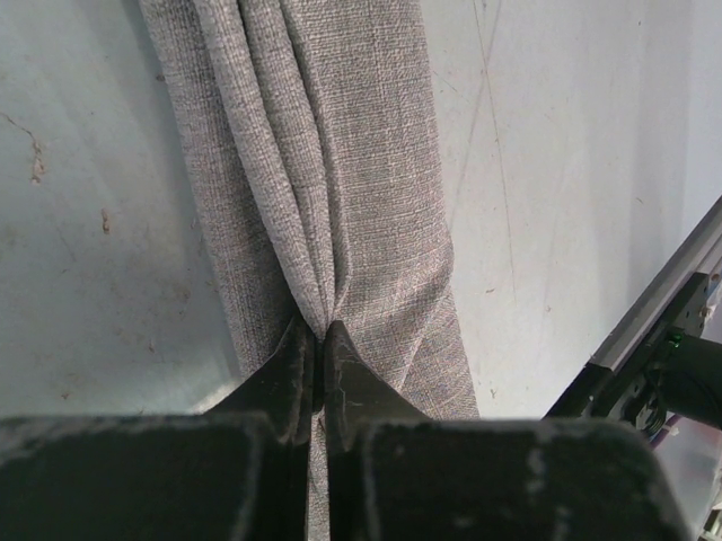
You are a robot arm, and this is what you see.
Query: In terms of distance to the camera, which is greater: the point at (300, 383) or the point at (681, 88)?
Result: point at (681, 88)
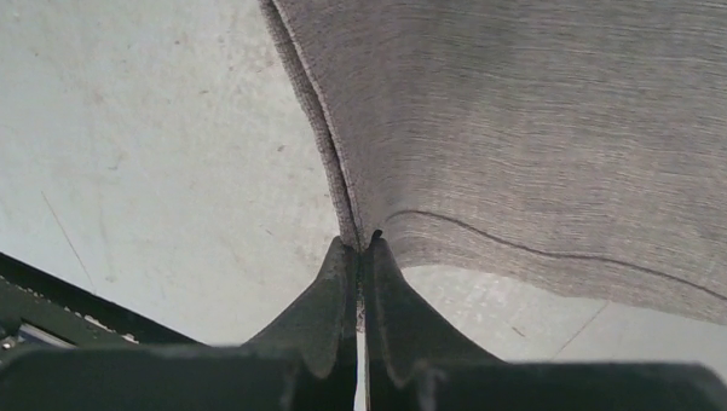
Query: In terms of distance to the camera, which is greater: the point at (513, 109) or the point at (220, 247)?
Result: point at (220, 247)
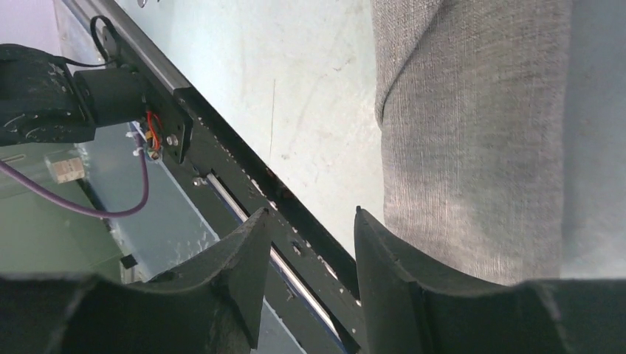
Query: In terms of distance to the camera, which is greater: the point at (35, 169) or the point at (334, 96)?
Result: point at (35, 169)
